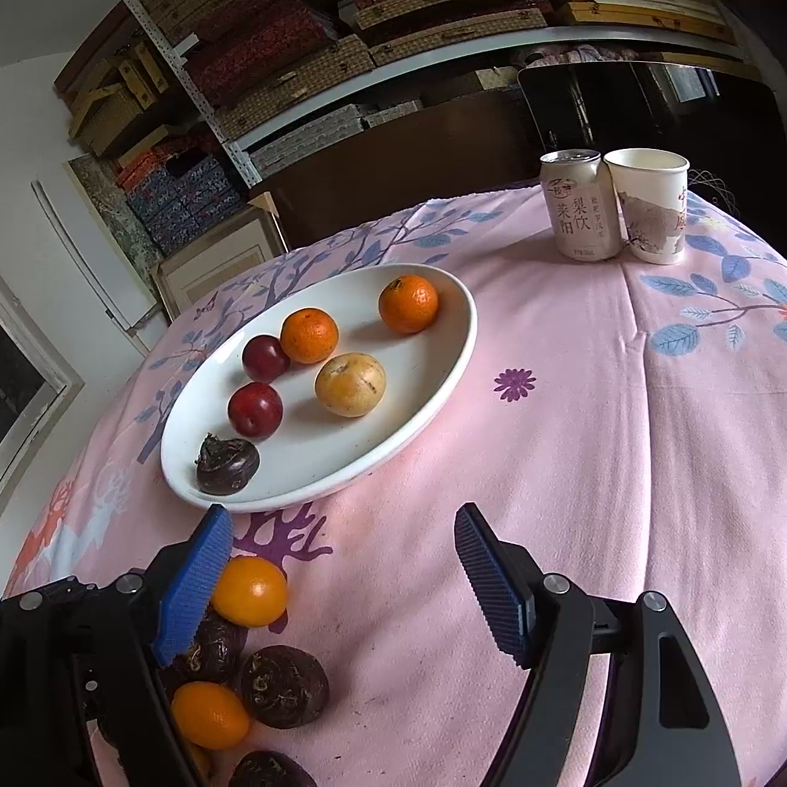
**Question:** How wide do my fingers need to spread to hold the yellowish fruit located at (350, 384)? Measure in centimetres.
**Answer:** 4.1 centimetres

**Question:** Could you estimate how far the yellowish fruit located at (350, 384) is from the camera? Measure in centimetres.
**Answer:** 21.3 centimetres

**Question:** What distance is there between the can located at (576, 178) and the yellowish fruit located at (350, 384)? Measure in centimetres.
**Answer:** 23.5 centimetres

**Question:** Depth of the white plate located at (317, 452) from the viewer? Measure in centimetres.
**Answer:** 23.0 centimetres

